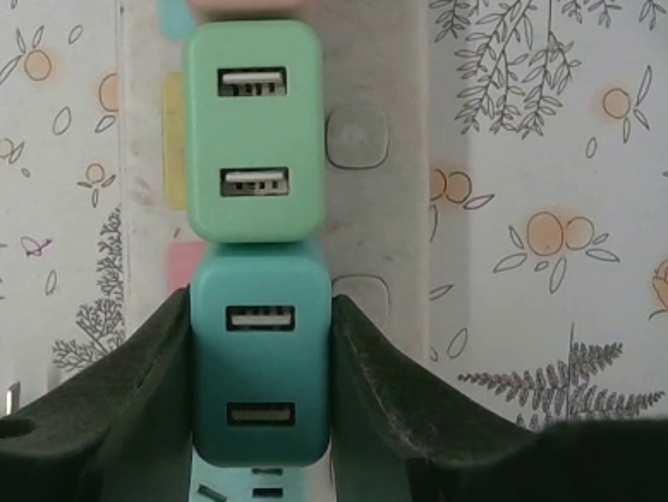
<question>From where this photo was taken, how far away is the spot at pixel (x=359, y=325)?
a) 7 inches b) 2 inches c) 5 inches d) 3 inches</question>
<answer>c</answer>
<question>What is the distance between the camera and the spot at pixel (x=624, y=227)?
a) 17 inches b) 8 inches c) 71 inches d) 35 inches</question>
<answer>b</answer>
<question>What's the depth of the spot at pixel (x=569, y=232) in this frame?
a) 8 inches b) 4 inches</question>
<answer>a</answer>
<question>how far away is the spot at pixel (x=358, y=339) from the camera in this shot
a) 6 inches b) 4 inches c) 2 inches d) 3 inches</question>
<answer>b</answer>
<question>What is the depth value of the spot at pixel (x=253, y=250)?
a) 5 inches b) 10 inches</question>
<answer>a</answer>
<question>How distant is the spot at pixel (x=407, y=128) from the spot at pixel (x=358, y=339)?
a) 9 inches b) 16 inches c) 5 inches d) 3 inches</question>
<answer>d</answer>
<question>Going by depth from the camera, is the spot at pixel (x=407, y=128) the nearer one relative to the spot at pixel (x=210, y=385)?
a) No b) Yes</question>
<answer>a</answer>
